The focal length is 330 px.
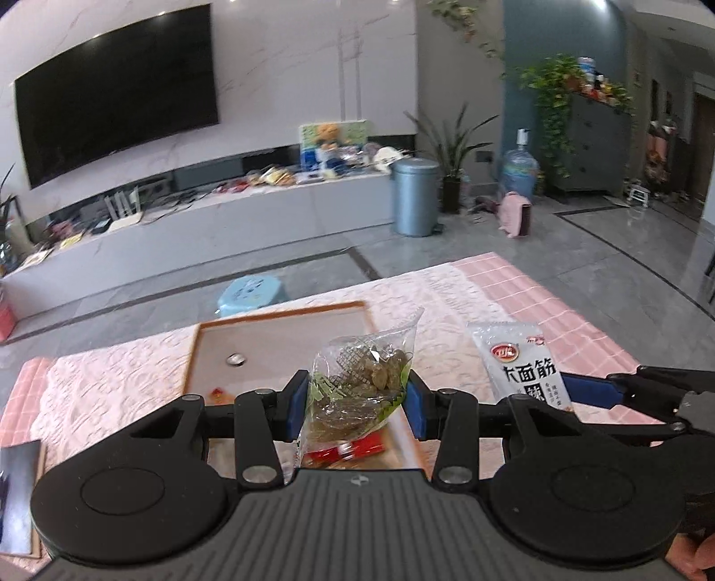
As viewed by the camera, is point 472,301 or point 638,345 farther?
point 638,345

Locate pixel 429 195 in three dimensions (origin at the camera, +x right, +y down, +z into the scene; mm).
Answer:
(364, -539, 1646)

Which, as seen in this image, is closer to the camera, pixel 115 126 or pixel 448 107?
pixel 115 126

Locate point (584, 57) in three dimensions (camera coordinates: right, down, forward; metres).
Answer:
(2.050, -2.204, 1.891)

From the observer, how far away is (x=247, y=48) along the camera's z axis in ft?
4.201

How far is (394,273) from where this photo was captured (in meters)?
1.465

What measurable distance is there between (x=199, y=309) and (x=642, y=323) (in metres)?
1.946

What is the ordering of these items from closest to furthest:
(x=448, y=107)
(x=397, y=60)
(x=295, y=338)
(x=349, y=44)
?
1. (x=295, y=338)
2. (x=349, y=44)
3. (x=397, y=60)
4. (x=448, y=107)

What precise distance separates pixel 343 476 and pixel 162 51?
5.981ft

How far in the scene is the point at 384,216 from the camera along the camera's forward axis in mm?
1839

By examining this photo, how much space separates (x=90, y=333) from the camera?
115.7 centimetres

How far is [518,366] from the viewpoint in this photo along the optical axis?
0.180m

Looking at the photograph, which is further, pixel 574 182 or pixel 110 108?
pixel 574 182

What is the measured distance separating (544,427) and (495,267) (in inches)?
25.83

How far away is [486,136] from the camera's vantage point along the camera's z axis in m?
2.132

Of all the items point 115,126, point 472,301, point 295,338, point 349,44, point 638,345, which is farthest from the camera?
point 349,44

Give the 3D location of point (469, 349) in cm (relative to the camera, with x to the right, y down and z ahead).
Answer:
(16.5, 7.4, 47.9)

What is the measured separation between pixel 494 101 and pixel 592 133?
3.369 feet

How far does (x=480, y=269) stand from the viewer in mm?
673

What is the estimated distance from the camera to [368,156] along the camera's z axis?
5.801 ft

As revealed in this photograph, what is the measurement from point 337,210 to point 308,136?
1.507ft

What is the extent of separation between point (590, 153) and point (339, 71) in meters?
2.256

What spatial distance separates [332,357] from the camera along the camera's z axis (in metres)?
0.135
